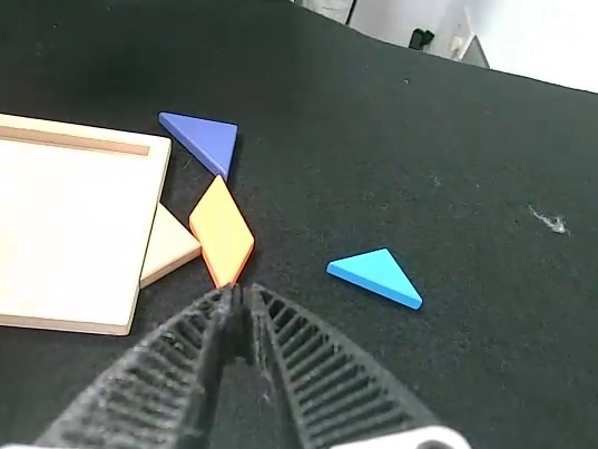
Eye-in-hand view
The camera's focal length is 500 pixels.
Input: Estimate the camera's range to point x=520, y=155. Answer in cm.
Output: I'd estimate 37.6 centimeters.
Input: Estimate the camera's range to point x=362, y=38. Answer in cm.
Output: Roughly 44.3 centimeters from the viewpoint.
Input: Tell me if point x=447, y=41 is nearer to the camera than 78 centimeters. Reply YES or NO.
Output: NO.
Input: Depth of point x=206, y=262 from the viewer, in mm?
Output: Depth: 243 millimeters.
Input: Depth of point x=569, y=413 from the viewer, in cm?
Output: It's roughly 23.7 centimeters from the lens.
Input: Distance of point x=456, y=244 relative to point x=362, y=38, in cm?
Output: 23.1 centimeters or so.
